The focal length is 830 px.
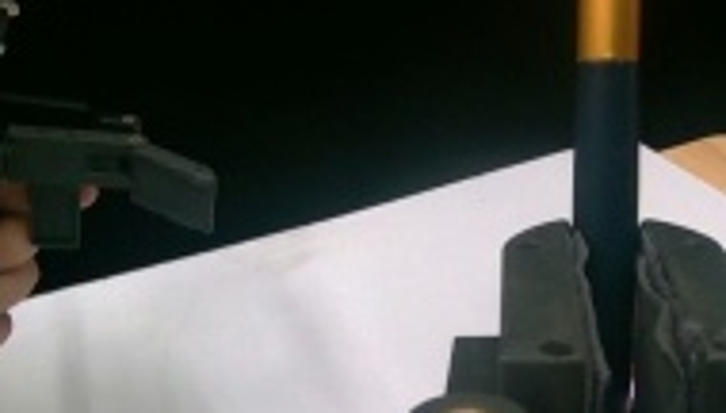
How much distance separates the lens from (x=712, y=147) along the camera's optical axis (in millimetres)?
630

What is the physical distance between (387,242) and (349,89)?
0.475 meters

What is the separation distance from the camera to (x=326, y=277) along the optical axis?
0.509 meters

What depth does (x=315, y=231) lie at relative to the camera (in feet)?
1.855

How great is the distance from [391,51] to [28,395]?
631 mm

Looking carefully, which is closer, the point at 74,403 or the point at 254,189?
the point at 74,403

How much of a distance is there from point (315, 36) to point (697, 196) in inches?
21.10

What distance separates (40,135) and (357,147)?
2.208 ft

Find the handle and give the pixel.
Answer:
(605,193)

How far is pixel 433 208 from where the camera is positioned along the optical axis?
0.567 metres

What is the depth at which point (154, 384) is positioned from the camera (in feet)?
1.448

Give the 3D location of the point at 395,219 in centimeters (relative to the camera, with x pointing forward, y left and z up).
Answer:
(56.4, -2.4, -0.9)

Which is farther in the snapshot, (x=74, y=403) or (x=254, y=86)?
(x=254, y=86)

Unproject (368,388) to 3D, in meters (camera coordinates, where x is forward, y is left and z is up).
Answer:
(0.407, -0.004, -0.088)

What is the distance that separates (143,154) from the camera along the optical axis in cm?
34.6

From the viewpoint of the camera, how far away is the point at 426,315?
45.5cm

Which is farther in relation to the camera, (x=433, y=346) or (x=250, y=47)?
(x=250, y=47)

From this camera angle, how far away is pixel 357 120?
99.9 cm
